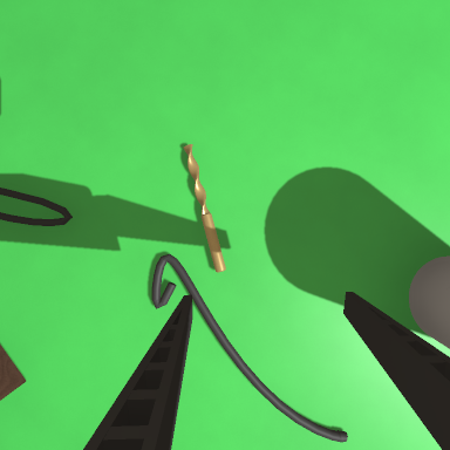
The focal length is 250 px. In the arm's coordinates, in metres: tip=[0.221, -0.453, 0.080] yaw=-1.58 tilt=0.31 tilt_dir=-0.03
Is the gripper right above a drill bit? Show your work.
Drill bit: at (205, 213)
Going straight down, the gripper lands at: (252, 282)
Error right in the picture ≈ -0.030 m
Error up in the picture ≈ 0.045 m
Picture right, in the arm's axes = (cos(yaw), sin(yaw)) = (cos(-1.58), sin(-1.58)) = (-0.009, -1.000)
Picture up, in the arm's axes = (-sin(yaw), cos(yaw)) = (1.000, -0.009)
Move = error right × picture right + error up × picture up = -0.030 × (-0.009, -1.000) + 0.045 × (1.000, -0.009) = (0.045, 0.030) m
Goal = tip + move = (0.221, -0.453) + (0.045, 0.030) = (0.266, -0.423) m
Length of the move = √(0.045² + 0.030²) = 0.054 m
Lined up (within 0.02 m)? 0.054 ≥ 0.02, so no
